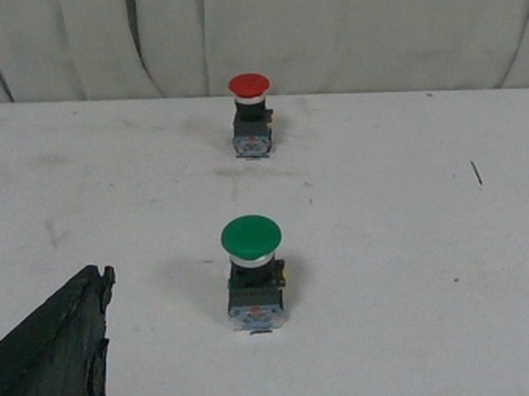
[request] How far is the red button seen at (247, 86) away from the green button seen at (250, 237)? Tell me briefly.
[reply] Around 8.4 inches, point to point.
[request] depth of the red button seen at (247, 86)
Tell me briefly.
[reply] Roughly 22.8 inches from the viewpoint.
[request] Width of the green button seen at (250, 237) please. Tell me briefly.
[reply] It measures about 1.5 inches.
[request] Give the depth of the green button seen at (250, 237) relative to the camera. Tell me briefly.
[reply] About 15.6 inches from the camera.
